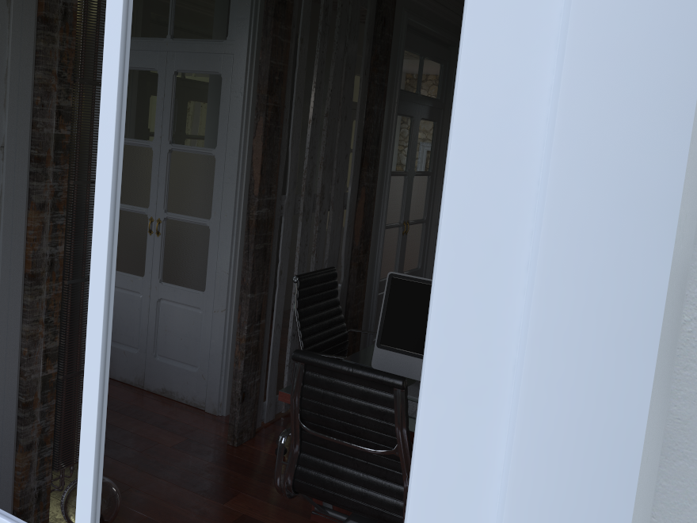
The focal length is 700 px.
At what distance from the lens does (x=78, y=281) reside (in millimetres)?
2829

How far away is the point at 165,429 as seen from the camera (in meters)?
4.09

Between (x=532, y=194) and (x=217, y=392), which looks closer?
(x=532, y=194)

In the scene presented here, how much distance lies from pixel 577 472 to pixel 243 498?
3.34 m

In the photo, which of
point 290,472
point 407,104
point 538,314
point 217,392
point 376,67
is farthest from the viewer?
point 407,104

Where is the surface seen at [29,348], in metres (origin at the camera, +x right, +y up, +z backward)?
(-1.23, -0.33, -2.72)

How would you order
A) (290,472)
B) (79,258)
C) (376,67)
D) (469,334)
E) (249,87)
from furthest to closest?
(376,67) > (249,87) > (79,258) > (290,472) > (469,334)

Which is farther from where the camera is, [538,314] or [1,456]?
[1,456]

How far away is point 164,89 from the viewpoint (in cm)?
430

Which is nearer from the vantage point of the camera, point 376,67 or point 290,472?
point 290,472

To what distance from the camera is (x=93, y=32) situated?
2.66m

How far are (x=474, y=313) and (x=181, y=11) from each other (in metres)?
4.26

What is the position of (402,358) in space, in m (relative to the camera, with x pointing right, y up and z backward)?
(0.23, -0.40, -2.96)

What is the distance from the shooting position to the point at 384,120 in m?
4.92

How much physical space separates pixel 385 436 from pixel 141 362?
8.77ft

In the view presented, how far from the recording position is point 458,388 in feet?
1.25

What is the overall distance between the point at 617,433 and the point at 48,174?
266 cm

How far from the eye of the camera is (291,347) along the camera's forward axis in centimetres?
441

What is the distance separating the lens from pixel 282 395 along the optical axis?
2.85 metres

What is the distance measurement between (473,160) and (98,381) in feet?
1.13

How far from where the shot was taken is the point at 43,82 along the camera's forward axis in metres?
2.54

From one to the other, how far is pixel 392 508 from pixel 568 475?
7.42 feet

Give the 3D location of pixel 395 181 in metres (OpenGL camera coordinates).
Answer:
(0.37, 0.62, -5.42)
